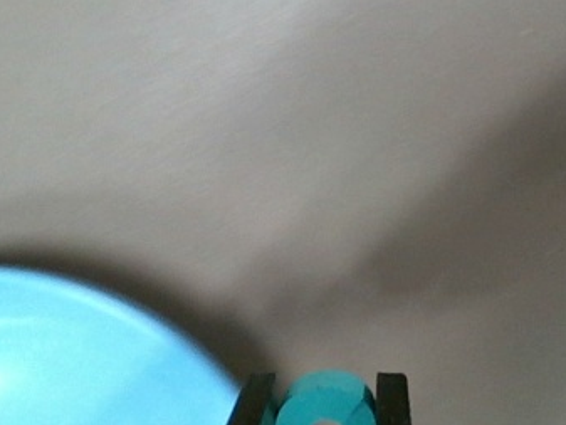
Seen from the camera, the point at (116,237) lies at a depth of 9 inches.
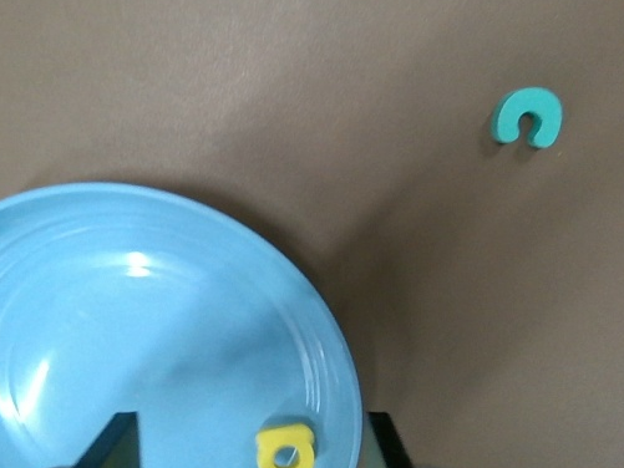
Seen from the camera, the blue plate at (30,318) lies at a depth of 8 inches.
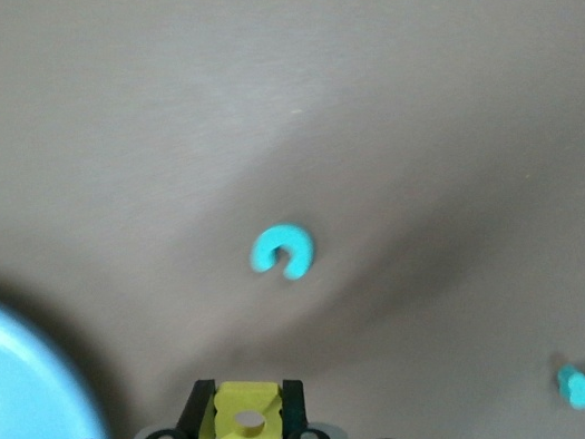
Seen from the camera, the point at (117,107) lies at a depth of 7 inches.
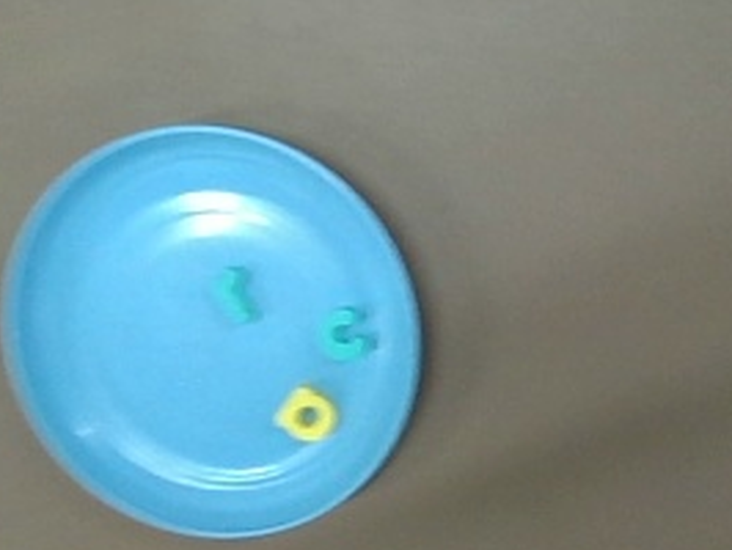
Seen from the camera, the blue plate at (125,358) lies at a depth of 21 inches.
